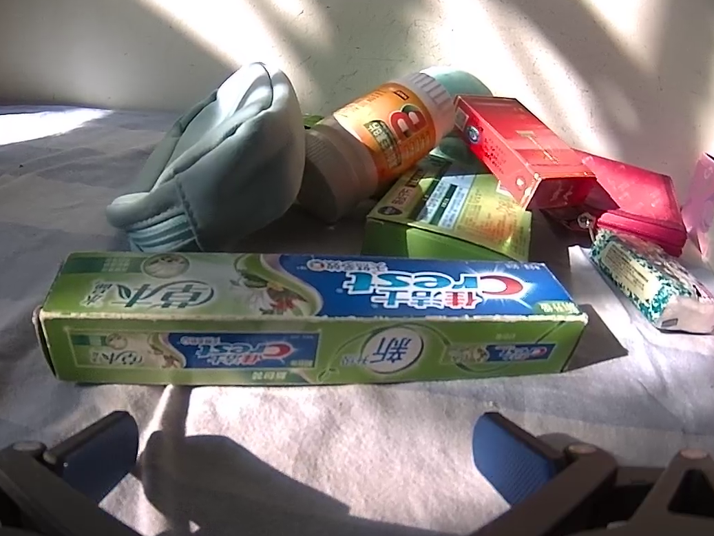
**Question:** Taking the green box at [115, 317] as the reference, is the red box at [520, 150] farther or closer from the camera's point of view?
**Answer:** farther

**Question:** In the image, to move the red box at [520, 150] to the green box at [115, 317], is the direction down or up?
**Answer:** down

**Question:** Is the green box at [115, 317] too wide for fingers limited to a 2 cm opening? Reply YES or NO.
**Answer:** YES

**Question:** To reach the red box at [520, 150], which way would the green box at [115, 317] need to slide across the image, right or left?
**Answer:** right

